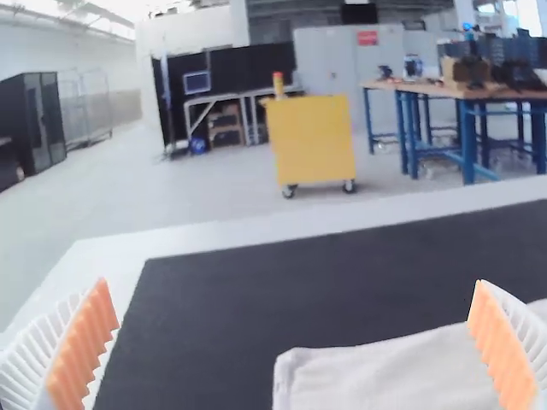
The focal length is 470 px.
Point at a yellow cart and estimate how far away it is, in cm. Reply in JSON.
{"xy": [308, 127], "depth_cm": 366.4}
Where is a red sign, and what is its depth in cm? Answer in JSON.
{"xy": [367, 38], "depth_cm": 631.8}
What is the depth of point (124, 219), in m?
3.75
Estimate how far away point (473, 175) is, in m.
3.08
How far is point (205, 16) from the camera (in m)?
6.80
